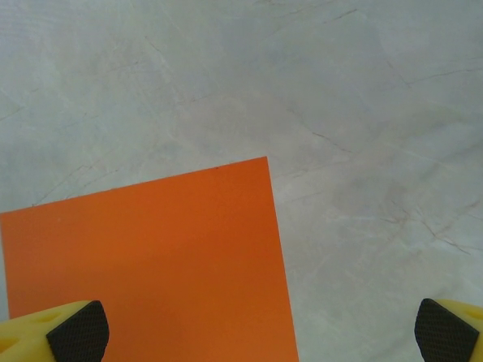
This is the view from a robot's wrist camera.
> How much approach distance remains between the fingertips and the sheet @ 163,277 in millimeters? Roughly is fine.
66 millimetres
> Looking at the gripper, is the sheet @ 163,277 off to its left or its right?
left
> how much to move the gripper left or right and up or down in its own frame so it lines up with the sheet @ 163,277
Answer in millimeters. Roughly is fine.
52 millimetres to the left, then 43 millimetres down
